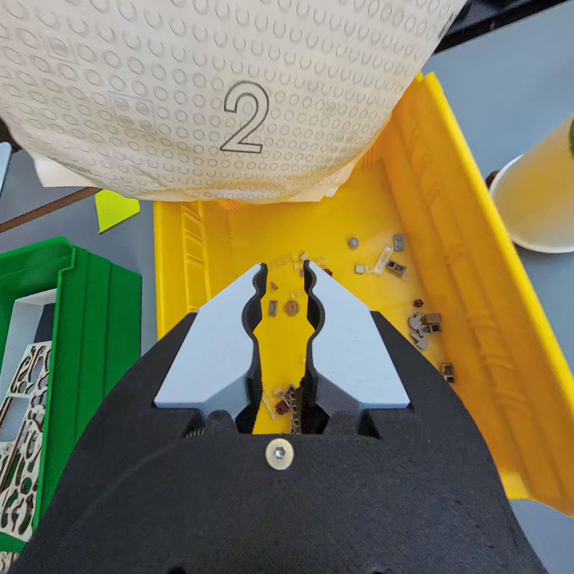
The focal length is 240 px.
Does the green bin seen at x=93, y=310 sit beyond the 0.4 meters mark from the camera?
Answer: nope
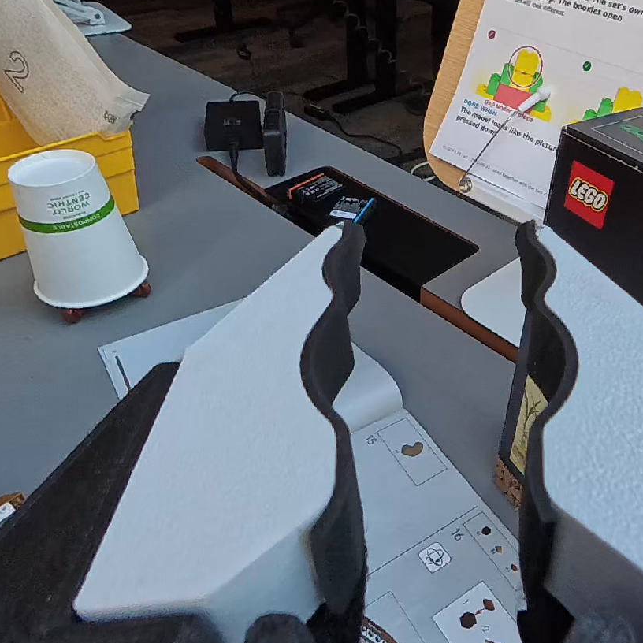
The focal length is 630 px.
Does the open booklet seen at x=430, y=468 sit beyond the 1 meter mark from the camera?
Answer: nope
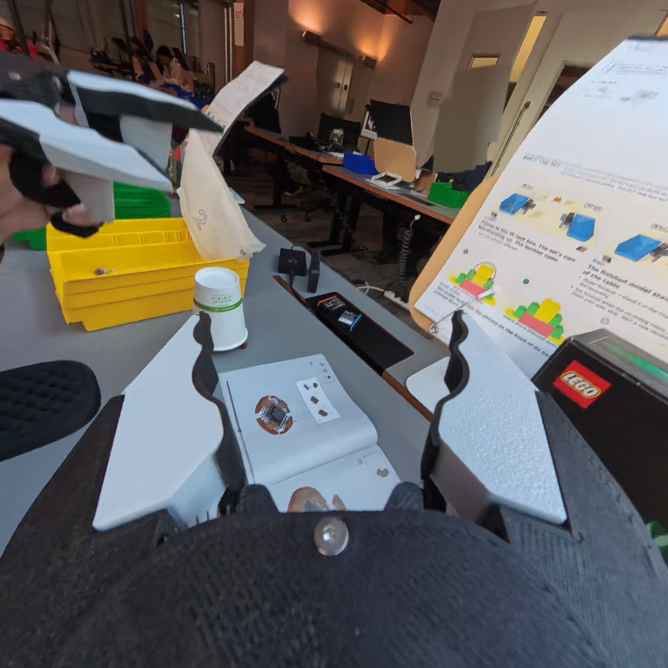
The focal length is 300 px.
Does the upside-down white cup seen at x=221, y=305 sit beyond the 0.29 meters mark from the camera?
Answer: yep
